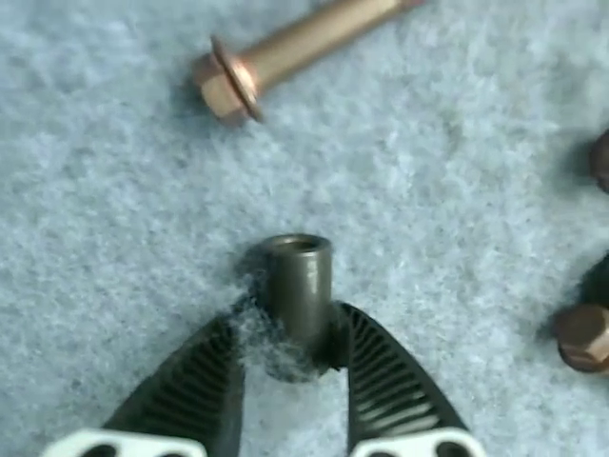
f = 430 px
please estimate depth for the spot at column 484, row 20 Maybe 3.8 inches.
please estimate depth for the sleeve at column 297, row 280 Maybe 3.9 inches.
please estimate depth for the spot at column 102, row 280 Maybe 4.5 inches.
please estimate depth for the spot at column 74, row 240 Maybe 4.3 inches.
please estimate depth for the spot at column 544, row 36 Maybe 3.9 inches.
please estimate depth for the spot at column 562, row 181 Maybe 4.4 inches.
